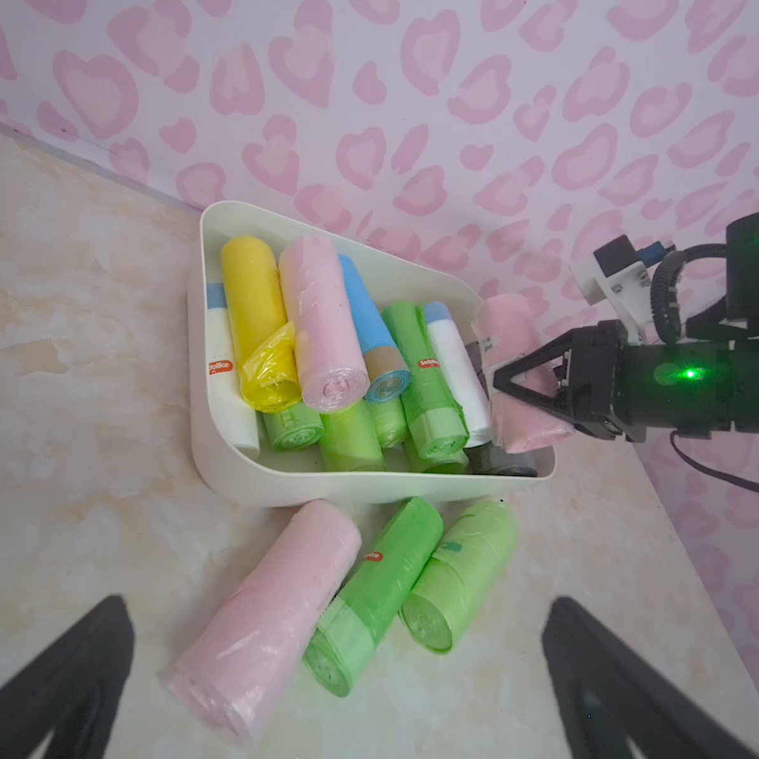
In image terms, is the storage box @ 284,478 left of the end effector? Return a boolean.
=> true
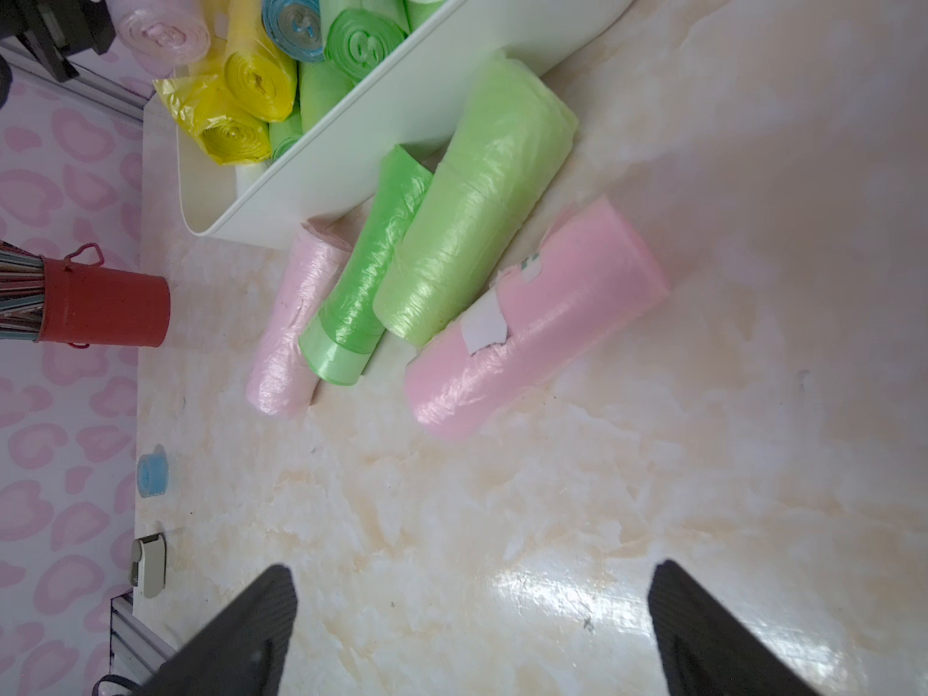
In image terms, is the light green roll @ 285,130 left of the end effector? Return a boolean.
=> true
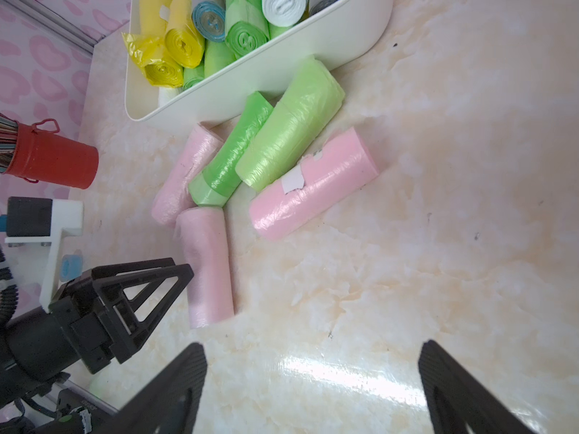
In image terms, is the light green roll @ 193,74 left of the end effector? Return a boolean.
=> true
